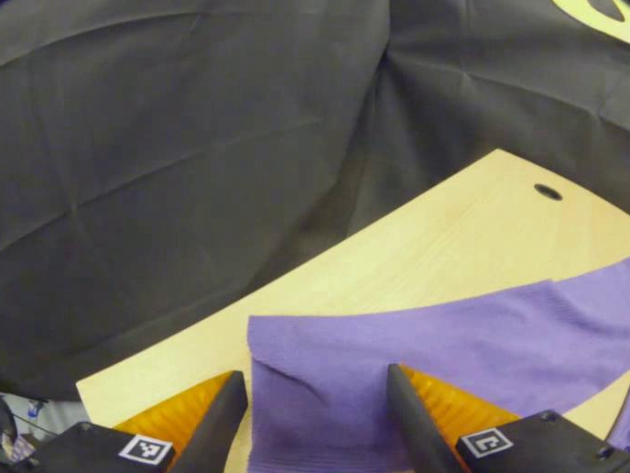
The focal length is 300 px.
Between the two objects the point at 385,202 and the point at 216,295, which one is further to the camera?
the point at 385,202

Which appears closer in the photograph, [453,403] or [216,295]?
[453,403]

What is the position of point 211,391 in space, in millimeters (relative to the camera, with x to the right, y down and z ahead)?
(-51, 86, 118)

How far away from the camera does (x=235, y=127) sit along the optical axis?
644 mm

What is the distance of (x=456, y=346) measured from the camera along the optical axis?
0.180 m

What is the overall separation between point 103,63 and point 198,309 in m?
0.806

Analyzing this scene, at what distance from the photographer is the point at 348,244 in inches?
11.51

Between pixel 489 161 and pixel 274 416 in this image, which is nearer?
pixel 274 416

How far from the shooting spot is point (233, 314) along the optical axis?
0.211 metres

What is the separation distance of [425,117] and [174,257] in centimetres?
85.1

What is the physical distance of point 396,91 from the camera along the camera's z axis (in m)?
0.813

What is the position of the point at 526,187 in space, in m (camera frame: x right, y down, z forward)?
(0.377, -0.104, 0.419)

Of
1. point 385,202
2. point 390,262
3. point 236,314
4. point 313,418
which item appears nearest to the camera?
point 313,418

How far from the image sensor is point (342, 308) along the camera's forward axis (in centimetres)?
22.3

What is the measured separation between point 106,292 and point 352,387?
73.5cm

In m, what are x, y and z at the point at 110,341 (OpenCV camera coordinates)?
(-0.617, 0.351, 0.670)

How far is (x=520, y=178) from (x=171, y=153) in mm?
729

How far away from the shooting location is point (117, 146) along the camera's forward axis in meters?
0.490

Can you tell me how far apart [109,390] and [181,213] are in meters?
0.587

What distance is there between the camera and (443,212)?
0.347 m

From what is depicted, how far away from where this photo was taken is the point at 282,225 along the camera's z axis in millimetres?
889

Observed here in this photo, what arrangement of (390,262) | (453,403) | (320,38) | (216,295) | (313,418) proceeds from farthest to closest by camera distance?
1. (216,295)
2. (320,38)
3. (390,262)
4. (313,418)
5. (453,403)

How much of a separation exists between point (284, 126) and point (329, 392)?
72.2 cm
